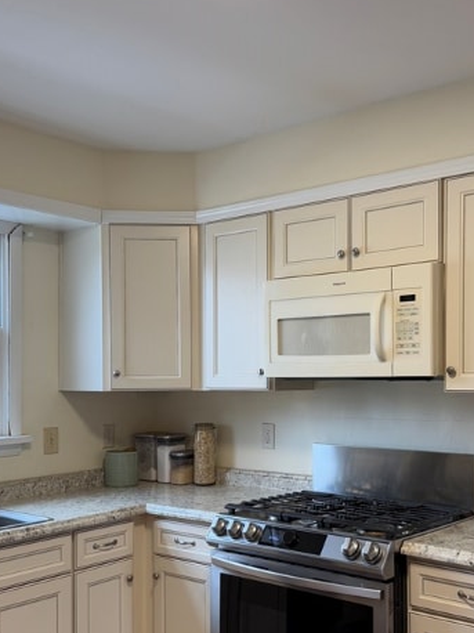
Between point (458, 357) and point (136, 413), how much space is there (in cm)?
187

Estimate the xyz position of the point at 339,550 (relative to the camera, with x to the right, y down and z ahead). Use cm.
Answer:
(33, 75, 233)

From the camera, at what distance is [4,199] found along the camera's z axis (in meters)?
3.07

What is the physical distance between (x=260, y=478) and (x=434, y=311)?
129 cm

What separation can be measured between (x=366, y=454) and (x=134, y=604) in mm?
1138

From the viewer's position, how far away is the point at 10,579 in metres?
2.59

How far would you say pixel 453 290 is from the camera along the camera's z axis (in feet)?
8.40

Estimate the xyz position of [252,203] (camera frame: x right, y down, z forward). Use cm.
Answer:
(7, -47, 323)

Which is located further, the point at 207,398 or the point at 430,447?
the point at 207,398

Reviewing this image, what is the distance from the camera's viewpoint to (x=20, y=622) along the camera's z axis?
2.61m

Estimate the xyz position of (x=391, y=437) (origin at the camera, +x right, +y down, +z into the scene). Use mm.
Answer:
(628, 491, 2995)

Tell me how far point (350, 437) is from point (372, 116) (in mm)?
1284

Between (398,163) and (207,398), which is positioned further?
(207,398)

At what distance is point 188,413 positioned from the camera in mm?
3802

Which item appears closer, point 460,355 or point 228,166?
point 460,355

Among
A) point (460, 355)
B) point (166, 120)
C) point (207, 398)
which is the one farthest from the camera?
point (207, 398)

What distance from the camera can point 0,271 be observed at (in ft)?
11.1

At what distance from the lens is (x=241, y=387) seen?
10.5ft

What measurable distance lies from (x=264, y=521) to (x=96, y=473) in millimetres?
1287

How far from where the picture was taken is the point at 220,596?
2701mm

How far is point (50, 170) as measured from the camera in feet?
10.7

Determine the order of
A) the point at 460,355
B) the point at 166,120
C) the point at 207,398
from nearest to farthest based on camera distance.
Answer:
the point at 460,355 → the point at 166,120 → the point at 207,398

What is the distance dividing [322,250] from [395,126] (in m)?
0.53
